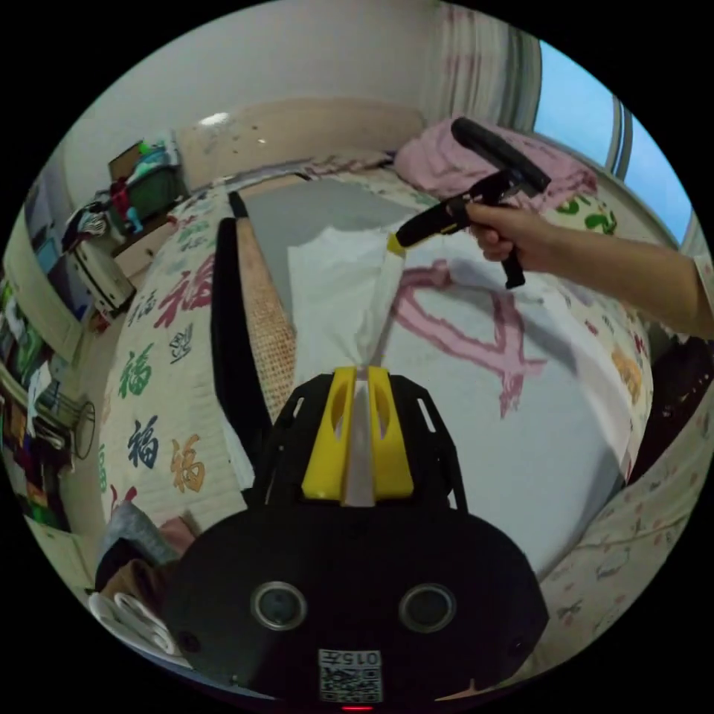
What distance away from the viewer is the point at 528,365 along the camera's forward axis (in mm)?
299

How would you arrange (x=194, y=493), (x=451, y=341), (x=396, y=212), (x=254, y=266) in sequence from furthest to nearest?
(x=396, y=212), (x=254, y=266), (x=451, y=341), (x=194, y=493)

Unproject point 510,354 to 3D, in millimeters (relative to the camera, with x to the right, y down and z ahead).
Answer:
(265, -17, 309)

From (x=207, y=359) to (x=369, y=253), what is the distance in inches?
16.25

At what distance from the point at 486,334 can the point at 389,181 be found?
4.042 ft

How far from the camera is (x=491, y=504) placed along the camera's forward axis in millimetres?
195

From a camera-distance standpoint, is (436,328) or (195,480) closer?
(195,480)

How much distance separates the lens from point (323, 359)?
1.011ft

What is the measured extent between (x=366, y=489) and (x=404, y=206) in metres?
0.91

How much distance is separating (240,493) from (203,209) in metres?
1.50

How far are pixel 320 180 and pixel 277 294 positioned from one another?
1.12 metres

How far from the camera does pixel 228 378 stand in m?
0.28

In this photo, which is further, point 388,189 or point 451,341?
point 388,189

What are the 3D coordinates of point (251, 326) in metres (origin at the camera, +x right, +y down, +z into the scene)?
(-0.192, -0.066, 0.339)

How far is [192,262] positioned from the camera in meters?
0.50

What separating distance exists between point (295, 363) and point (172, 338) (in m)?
0.30

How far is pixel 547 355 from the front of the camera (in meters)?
0.31

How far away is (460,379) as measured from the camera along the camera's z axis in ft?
0.93

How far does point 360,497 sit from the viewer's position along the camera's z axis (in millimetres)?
212

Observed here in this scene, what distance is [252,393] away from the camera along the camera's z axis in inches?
10.70

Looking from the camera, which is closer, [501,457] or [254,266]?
[501,457]

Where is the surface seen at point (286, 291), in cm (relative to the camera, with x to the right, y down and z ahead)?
(-14.4, -14.4, 38.8)

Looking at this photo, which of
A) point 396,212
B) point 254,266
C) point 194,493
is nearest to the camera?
point 194,493
